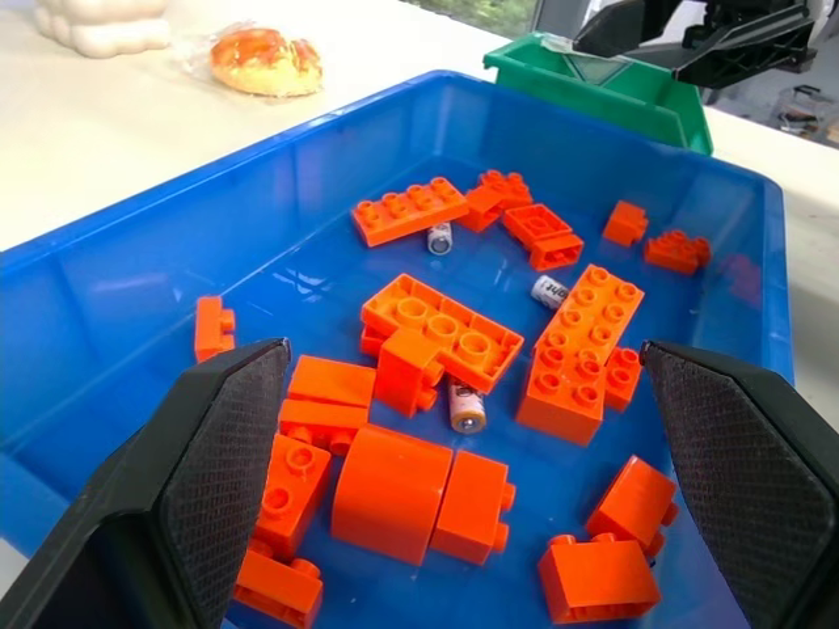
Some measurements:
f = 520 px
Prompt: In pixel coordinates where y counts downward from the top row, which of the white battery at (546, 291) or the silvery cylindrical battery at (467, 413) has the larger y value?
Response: the silvery cylindrical battery

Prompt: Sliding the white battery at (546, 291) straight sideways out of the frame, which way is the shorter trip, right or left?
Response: right

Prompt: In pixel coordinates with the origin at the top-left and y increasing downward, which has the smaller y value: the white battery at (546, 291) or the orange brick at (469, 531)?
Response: the white battery

